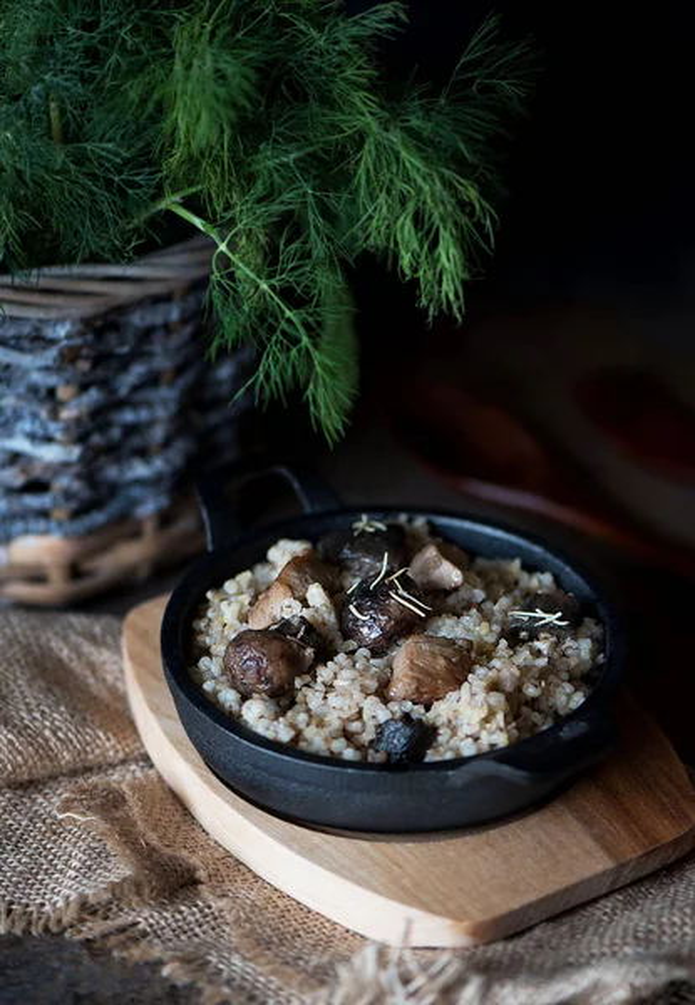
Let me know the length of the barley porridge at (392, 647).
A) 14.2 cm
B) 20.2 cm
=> A
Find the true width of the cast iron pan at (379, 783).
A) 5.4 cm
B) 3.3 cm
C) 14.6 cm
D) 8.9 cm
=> C
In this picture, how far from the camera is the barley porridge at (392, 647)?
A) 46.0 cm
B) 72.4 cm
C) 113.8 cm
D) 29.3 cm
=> B
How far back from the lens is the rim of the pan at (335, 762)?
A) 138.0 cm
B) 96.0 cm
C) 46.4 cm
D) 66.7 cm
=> D
